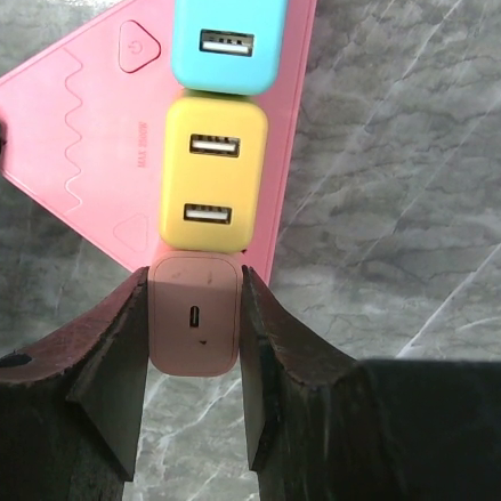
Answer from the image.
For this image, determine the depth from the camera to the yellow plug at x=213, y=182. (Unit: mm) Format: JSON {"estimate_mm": 131}
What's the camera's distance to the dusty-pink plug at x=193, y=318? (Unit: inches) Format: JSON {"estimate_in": 5.5}
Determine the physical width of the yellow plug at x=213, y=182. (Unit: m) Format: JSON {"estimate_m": 0.029}
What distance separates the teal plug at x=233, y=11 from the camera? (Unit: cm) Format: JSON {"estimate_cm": 11.2}
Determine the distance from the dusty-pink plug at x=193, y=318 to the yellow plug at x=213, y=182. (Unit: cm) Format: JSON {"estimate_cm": 4.3}
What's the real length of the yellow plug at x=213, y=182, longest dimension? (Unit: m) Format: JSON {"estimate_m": 0.045}
